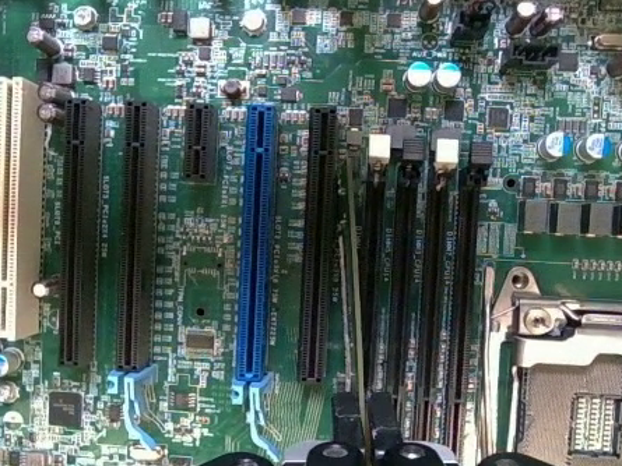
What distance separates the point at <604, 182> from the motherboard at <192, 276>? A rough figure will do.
Best guess: 14 centimetres.

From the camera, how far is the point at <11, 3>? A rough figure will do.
It's 19 centimetres away.

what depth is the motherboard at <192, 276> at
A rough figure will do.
Its depth is about 19 centimetres.

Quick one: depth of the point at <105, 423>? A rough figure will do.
19 centimetres or so.

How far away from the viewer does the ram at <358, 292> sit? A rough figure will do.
It's 18 centimetres away.

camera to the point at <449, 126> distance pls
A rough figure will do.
The camera is 18 centimetres from the point at <449, 126>.

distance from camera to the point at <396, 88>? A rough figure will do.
It's 19 centimetres away.

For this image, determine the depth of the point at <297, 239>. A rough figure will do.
Estimated at 19 centimetres.

